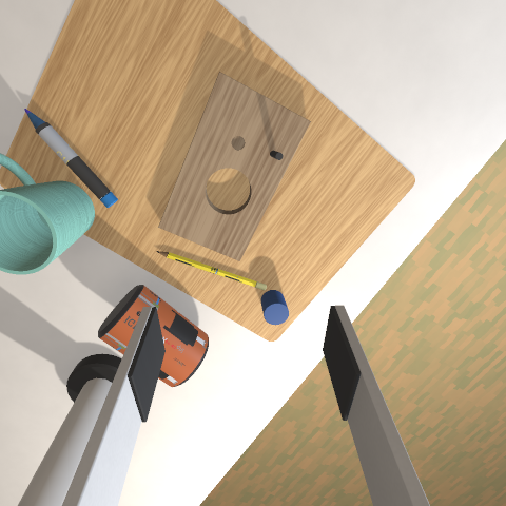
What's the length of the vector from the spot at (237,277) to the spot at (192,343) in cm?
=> 9 centimetres
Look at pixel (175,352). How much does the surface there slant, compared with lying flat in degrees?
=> 31 degrees
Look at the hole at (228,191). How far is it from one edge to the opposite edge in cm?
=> 5 centimetres
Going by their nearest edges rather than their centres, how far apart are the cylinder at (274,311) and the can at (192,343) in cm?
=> 7 centimetres
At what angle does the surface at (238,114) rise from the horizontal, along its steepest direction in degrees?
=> 0 degrees
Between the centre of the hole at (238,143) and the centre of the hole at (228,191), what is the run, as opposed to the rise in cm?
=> 5 centimetres
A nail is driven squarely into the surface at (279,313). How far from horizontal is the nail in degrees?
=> 90 degrees
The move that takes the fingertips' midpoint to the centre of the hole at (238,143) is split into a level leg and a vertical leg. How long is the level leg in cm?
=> 6 centimetres
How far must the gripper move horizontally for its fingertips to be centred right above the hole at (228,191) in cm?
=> 1 centimetre
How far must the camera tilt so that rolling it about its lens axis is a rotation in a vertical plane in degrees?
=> 68 degrees
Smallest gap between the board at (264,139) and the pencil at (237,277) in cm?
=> 2 centimetres
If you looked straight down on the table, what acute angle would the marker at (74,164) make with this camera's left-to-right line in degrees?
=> 54 degrees
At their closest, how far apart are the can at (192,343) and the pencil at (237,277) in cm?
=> 4 centimetres
